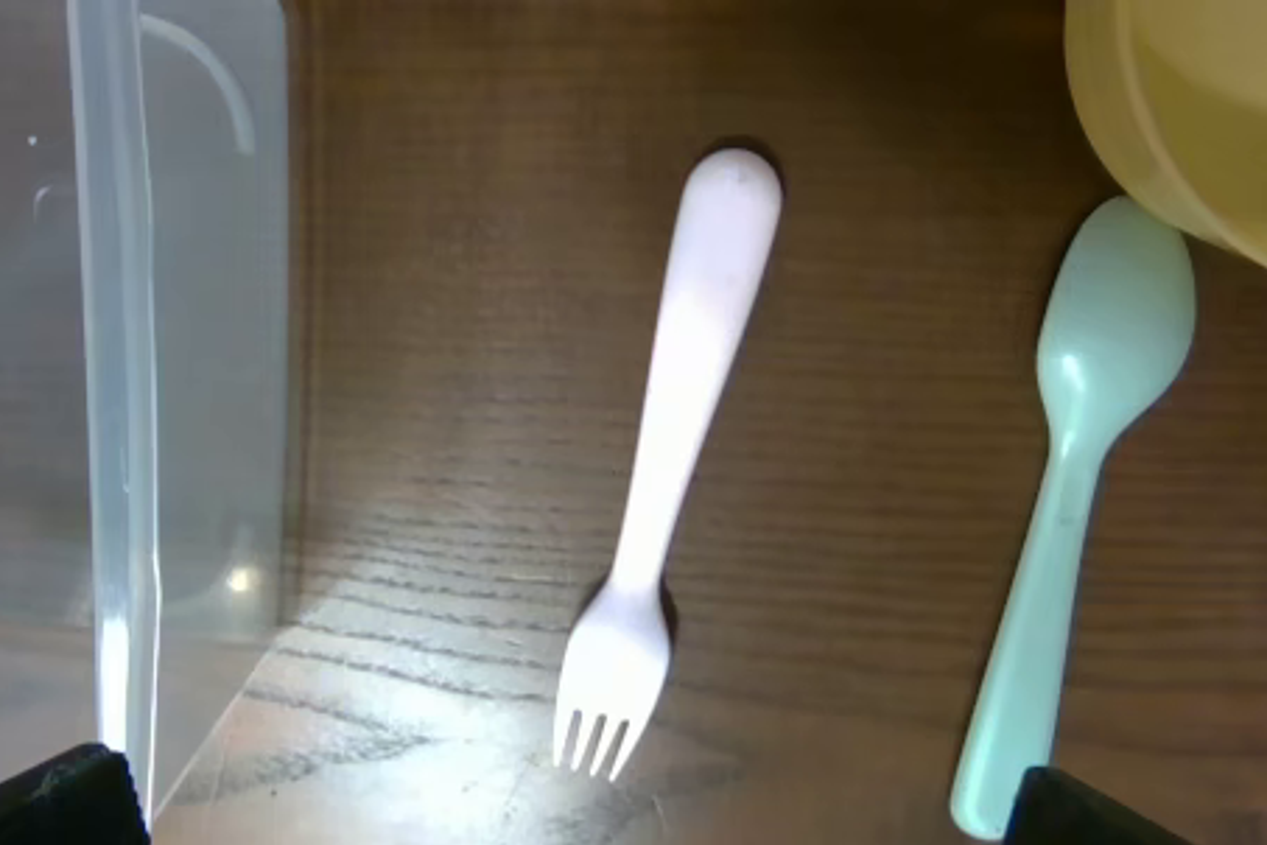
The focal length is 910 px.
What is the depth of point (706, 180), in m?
0.197
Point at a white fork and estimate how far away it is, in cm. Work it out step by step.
Location: (619, 647)
Opposite edges: (588, 770), (743, 151)
Apparent size = sqrt((743 - 588)^2 + (770 - 151)^2) = 638 px
Actual size: about 15.7 cm
Distance from the camera = focal length * actual size / apparent size = 910 * 15.7 / 638 = 22.4 cm
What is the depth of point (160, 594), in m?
0.237
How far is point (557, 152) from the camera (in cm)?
20.4
